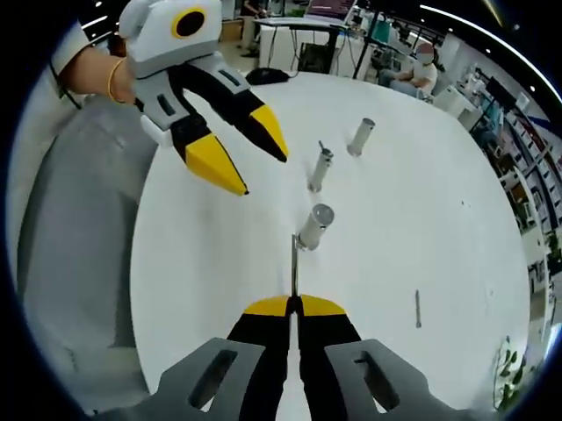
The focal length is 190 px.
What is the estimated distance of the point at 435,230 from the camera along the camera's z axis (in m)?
0.233

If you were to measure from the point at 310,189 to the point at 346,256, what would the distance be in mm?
96

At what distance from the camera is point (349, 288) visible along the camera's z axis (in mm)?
184

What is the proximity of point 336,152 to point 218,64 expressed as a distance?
0.214 metres

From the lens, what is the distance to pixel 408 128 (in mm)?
365

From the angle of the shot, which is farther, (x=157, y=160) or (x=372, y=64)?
(x=372, y=64)

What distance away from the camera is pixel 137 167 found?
224 millimetres

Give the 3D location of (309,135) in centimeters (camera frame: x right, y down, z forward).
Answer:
(3.2, -13.0, 28.8)

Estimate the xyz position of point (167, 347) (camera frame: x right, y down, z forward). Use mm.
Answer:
(-132, 144, 127)

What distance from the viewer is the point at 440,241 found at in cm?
22.4

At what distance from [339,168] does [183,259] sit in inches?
9.35

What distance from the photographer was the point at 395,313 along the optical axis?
17.2 centimetres

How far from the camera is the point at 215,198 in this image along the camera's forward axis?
216 mm

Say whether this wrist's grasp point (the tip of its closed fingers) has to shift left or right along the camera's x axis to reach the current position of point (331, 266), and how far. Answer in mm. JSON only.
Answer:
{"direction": "right", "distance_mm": 41}

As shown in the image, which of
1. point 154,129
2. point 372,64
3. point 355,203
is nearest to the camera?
point 154,129

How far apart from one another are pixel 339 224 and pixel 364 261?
0.180ft

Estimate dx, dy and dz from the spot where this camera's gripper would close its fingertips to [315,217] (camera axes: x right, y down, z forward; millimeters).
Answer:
(16, -59, 21)

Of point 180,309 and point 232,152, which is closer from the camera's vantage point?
point 180,309

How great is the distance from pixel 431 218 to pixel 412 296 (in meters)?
0.138

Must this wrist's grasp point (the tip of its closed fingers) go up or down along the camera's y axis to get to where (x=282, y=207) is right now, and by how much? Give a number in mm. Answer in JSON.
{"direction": "up", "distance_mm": 69}

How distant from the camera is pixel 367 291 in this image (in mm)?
184

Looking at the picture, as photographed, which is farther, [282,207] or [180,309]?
[282,207]

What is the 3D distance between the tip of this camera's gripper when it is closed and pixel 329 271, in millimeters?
76

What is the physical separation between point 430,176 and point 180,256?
43.6 cm

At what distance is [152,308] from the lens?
14.5 centimetres

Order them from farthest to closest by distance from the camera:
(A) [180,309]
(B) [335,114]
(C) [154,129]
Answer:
1. (B) [335,114]
2. (A) [180,309]
3. (C) [154,129]

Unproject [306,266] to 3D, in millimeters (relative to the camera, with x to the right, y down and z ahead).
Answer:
(18, 55, 191)
